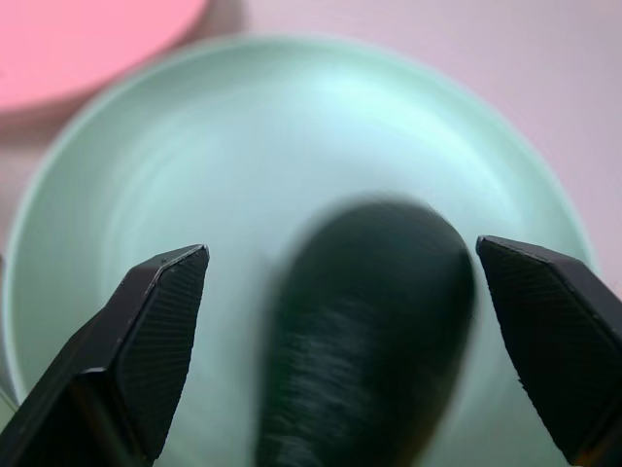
* **the dark green avocado located at (370, 320) distance to camera:** 3.4 inches.
* **pixel (531, 385) z-depth:** 3.1 inches.
* **sensor-to-pixel (608, 360) distance:** 2.4 inches.
* **pixel (106, 265) depth (from camera):** 5.1 inches.
* **lens-to-pixel (453, 129) distance:** 7.5 inches.
